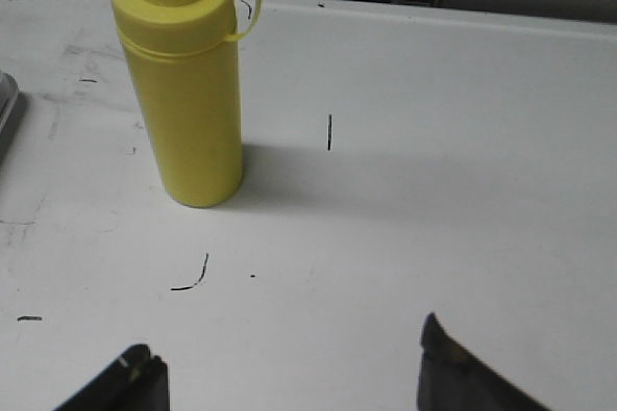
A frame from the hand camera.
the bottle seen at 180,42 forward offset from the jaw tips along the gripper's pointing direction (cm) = 16.9
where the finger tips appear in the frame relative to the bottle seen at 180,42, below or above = below
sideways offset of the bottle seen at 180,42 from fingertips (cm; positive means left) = 5.2
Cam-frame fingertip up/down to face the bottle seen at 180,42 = up
